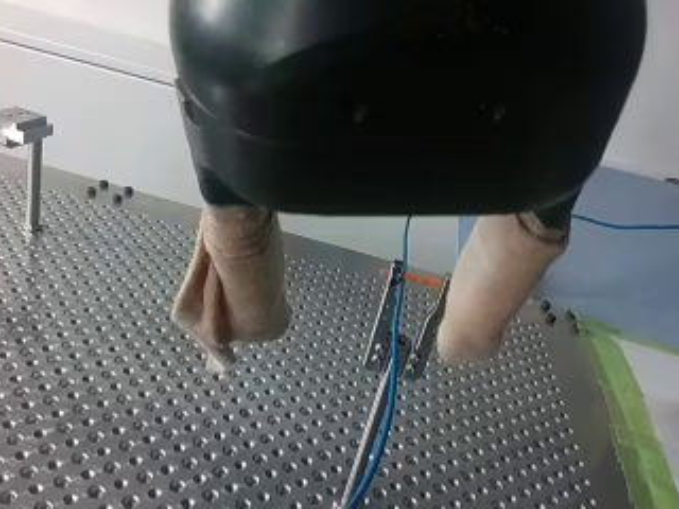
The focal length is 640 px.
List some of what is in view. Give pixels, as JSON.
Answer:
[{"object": "blue cable", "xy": [393, 365]}, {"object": "clip post", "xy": [380, 323]}]

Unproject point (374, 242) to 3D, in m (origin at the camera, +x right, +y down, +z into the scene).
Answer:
(0.048, -0.016, 0.884)

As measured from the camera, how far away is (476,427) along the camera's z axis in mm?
503

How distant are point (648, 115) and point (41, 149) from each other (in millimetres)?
1117

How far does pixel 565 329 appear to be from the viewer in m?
0.698

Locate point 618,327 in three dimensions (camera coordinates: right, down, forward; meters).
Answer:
(0.316, 0.083, 0.733)

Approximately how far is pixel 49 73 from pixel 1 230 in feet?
2.136

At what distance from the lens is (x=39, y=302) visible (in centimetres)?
51.4

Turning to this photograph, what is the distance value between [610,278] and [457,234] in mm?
207

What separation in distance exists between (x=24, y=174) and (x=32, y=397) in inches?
15.63

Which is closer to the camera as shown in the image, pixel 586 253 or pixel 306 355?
pixel 306 355

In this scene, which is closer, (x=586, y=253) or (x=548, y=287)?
(x=548, y=287)

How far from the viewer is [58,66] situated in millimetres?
1146

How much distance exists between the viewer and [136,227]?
0.673 meters

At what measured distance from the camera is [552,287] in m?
0.796

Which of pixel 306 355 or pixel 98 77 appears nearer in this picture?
pixel 306 355

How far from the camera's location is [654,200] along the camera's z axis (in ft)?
3.565

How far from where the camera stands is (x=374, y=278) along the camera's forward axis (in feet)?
2.310
